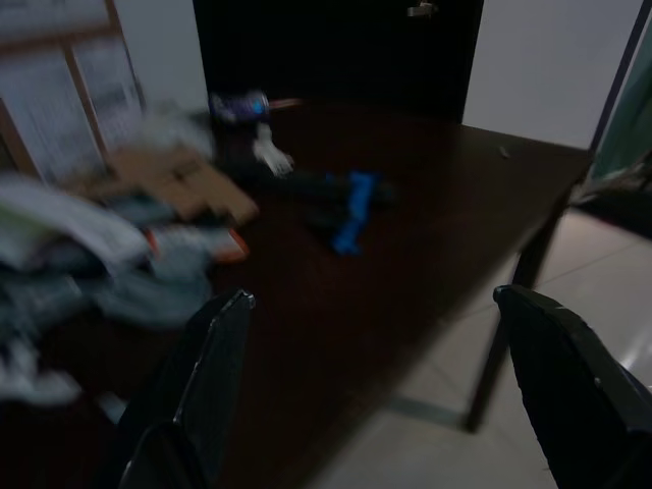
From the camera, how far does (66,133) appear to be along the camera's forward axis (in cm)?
50.1

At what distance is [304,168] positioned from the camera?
0.588 m

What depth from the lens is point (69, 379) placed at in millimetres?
278

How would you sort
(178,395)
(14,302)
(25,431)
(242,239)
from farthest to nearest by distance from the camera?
(242,239) → (14,302) → (25,431) → (178,395)

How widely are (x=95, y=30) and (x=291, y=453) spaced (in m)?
0.564

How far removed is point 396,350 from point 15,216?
33.9 cm

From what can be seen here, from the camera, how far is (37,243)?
1.107 feet

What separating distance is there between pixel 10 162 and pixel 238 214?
258mm

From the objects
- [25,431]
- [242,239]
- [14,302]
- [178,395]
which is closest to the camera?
[178,395]

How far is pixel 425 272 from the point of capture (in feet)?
1.229

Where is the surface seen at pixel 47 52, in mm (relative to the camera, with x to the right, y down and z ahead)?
(-323, -217, 466)

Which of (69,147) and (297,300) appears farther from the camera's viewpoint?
(69,147)

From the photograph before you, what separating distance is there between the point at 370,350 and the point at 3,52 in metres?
0.474

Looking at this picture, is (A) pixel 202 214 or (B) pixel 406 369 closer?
(B) pixel 406 369

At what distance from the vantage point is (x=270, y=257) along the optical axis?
1.311 ft

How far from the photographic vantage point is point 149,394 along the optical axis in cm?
6.9

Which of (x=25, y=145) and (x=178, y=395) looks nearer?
(x=178, y=395)

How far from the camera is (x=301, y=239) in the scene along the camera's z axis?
42.6cm

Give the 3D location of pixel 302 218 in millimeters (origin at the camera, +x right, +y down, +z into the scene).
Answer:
(-32, -27, 464)

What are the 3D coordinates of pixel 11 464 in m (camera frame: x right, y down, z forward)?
(-0.178, 0.123, 0.229)

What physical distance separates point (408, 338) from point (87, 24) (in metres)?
0.541

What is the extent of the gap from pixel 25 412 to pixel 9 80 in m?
0.357

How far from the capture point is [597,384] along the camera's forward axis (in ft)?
0.226
